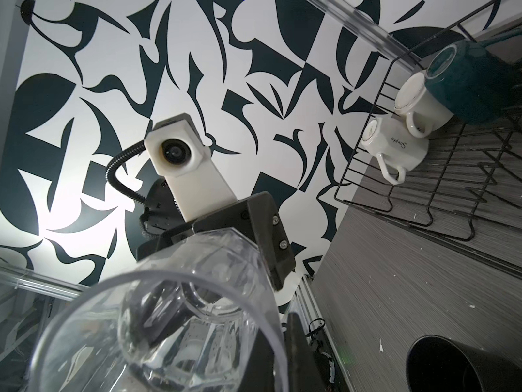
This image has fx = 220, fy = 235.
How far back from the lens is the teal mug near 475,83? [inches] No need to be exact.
It's about 12 inches away.
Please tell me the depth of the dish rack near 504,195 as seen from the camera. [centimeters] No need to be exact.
Its depth is about 31 centimeters.
